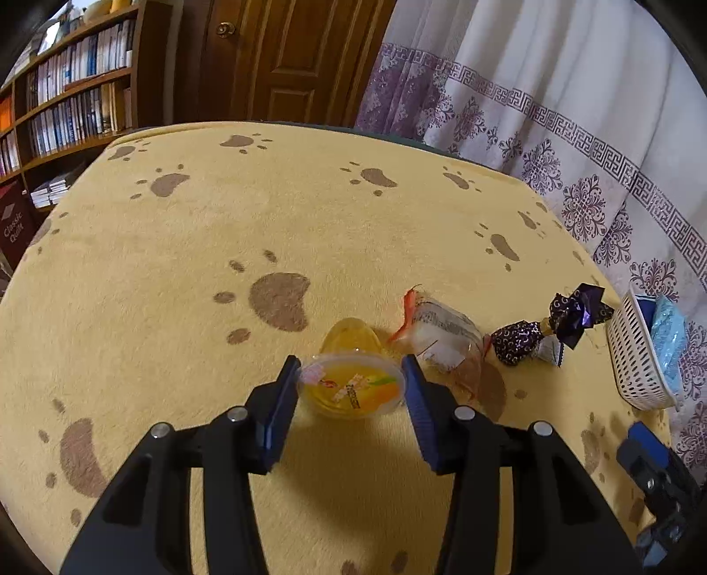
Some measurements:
(1) How much distance separates the camera from the yellow paw-print cloth @ x=185, y=265?
Solution: 15.7 centimeters
(2) Quick one: depth of the dark wrapped candy @ x=517, y=343?
Solution: 16.3 centimeters
(3) Can you estimate how far point x=485, y=141 is from the yellow paw-print cloth @ x=185, y=265?
Solution: 73.5 centimeters
(4) Check if point x=218, y=151 is closer to camera than the small orange jelly cup @ x=352, y=389. Return a boolean.
Solution: False
